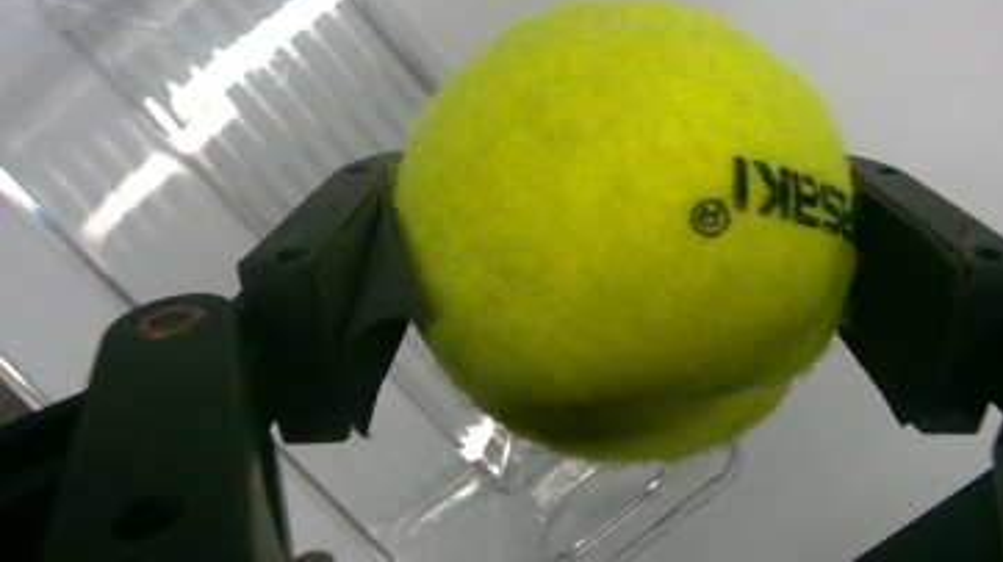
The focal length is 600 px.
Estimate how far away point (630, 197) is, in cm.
7.3
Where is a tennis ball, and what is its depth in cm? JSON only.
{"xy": [622, 184], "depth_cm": 7.4}
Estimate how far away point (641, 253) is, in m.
0.073
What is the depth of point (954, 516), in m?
0.251
